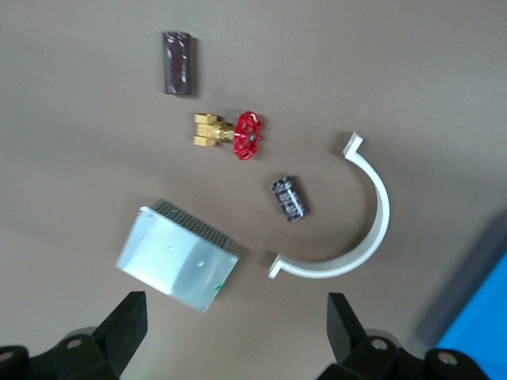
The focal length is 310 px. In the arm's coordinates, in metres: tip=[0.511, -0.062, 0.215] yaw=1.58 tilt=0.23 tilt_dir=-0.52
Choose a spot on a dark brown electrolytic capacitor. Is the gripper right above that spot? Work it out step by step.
Dark brown electrolytic capacitor: at (177, 41)
Spot straight below the gripper: (269, 192)
Gap right in the image ≈ -0.090 m
Gap up in the image ≈ 0.169 m
Image right, in the arm's axes = (cos(yaw), sin(yaw)) = (cos(1.58), sin(1.58)) = (-0.009, 1.000)
Image up, in the arm's axes = (-sin(yaw), cos(yaw)) = (-1.000, -0.009)
Move = gap right * image right + gap up * image up = -0.090 * (-0.009, 1.000) + 0.169 * (-1.000, -0.009) = (-0.168, -0.092) m
Goal = tip + move = (0.511, -0.062) + (-0.168, -0.092) = (0.343, -0.154) m
Distance to move = sqrt((-0.168)^2 + (-0.092)^2) = 0.192 m
Lined up (within 0.02 m)? 0.192 >= 0.02, so no
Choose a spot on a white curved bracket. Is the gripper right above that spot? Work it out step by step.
White curved bracket: at (335, 267)
Spot straight below the gripper: (269, 192)
Gap right in the image ≈ 0.082 m
Gap up in the image ≈ -0.090 m
Image right, in the arm's axes = (cos(yaw), sin(yaw)) = (cos(1.58), sin(1.58)) = (-0.009, 1.000)
Image up, in the arm's axes = (-sin(yaw), cos(yaw)) = (-1.000, -0.009)
Move = gap right * image right + gap up * image up = 0.082 * (-0.009, 1.000) + (-0.090) * (-1.000, -0.009) = (0.089, 0.083) m
Goal = tip + move = (0.511, -0.062) + (0.089, 0.083) = (0.600, 0.021) m
Distance to move = sqrt(0.089^2 + 0.083^2) = 0.122 m
Lined up (within 0.02 m)? 0.122 >= 0.02, so no
